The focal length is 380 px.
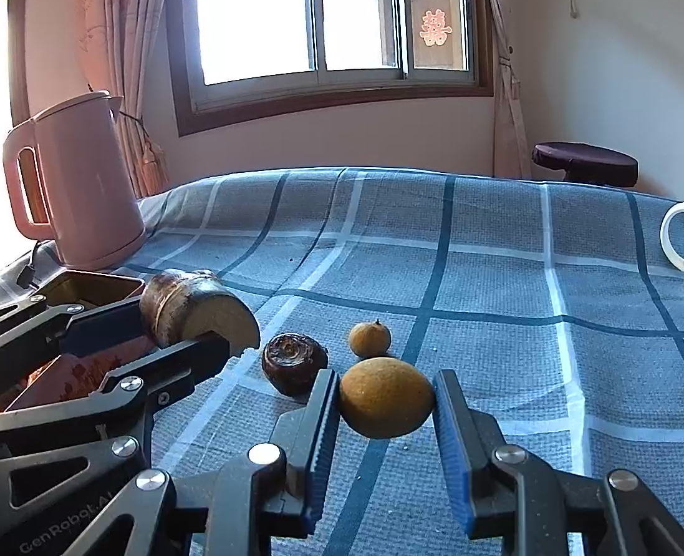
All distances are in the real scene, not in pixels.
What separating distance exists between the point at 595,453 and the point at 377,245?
0.928ft

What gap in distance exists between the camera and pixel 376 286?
0.328 meters

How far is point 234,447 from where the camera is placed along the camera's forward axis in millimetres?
190

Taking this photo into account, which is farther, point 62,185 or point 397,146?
point 397,146

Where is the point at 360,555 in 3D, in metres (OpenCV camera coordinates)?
(0.004, 0.117, 0.131)

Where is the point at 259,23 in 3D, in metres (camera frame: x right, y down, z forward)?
(-0.343, -0.973, 1.215)

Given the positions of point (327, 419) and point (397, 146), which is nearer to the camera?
point (327, 419)

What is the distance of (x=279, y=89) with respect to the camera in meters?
1.339

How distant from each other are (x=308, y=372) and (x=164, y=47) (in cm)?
121.2

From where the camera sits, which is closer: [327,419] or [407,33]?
[327,419]

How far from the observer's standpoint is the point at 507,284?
30.5 cm

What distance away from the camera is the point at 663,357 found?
0.194 meters

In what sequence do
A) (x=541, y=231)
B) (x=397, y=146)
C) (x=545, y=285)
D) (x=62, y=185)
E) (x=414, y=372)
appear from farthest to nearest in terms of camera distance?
(x=397, y=146) → (x=62, y=185) → (x=541, y=231) → (x=545, y=285) → (x=414, y=372)

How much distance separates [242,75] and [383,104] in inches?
25.43

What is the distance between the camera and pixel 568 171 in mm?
1666

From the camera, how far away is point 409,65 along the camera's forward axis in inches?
65.86

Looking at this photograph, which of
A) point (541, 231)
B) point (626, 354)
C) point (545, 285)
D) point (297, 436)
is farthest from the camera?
point (541, 231)

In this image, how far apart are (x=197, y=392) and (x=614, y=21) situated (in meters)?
2.613

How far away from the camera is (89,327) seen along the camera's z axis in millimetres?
137

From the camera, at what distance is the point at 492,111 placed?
2090 millimetres

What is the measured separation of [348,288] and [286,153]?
1182 mm

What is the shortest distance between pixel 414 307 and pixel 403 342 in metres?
0.042

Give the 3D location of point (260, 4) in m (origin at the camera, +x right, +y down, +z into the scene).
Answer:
(-0.346, -1.047, 1.180)
